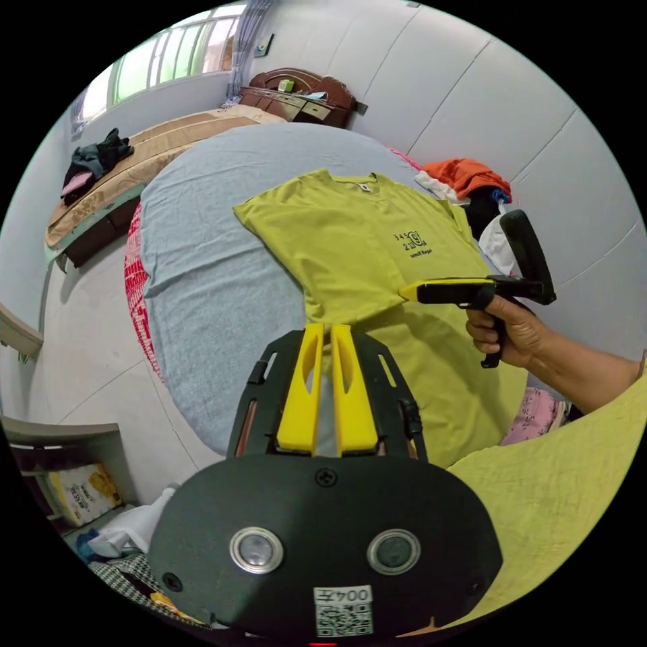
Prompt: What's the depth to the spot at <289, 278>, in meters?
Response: 0.306

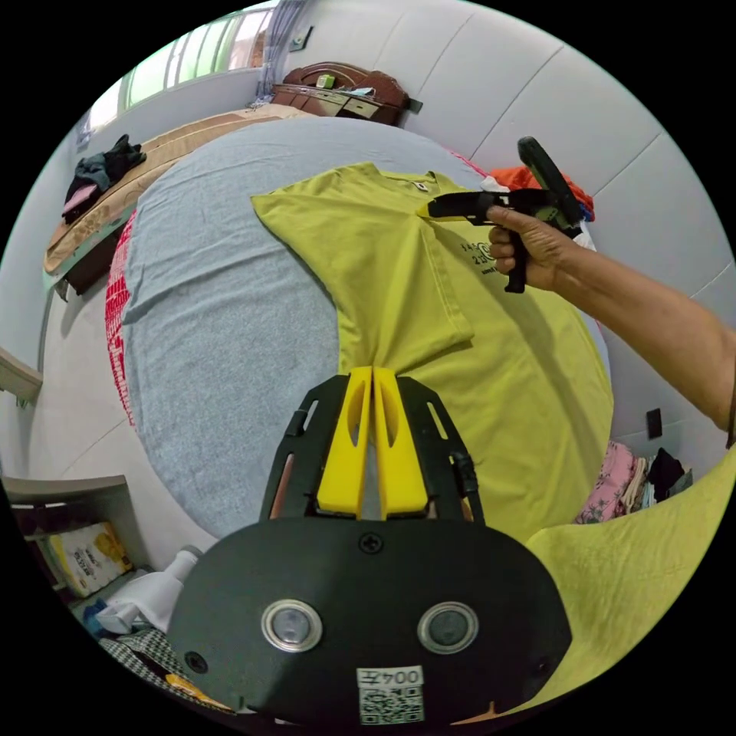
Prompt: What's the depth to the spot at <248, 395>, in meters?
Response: 0.181

